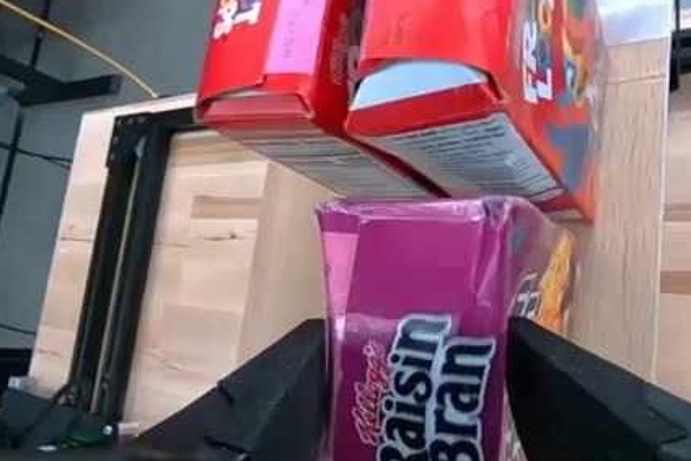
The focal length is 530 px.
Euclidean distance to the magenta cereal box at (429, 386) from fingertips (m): 0.02
